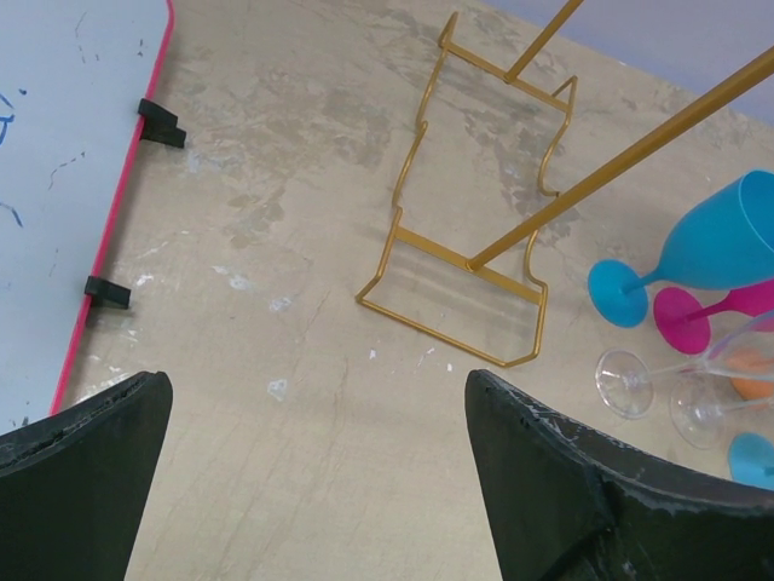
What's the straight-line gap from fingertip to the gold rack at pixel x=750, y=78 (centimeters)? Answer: 23.7 cm
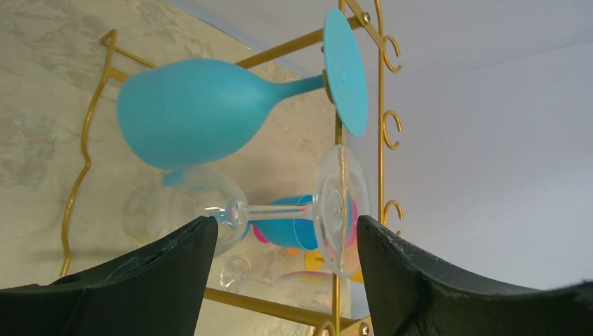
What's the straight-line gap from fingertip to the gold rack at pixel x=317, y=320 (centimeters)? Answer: 10.3 cm
